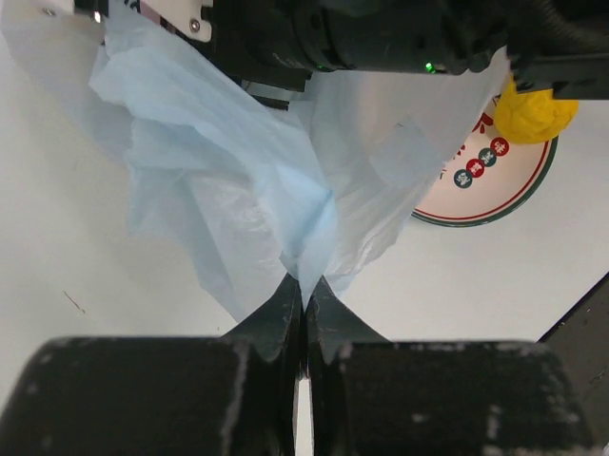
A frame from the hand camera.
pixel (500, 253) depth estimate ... 35 centimeters.
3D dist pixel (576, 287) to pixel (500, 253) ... 9 centimeters.
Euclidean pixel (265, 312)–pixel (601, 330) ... 41 centimeters.
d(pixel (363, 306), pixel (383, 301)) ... 2 centimeters.
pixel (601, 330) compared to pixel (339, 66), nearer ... Pixel (339, 66).
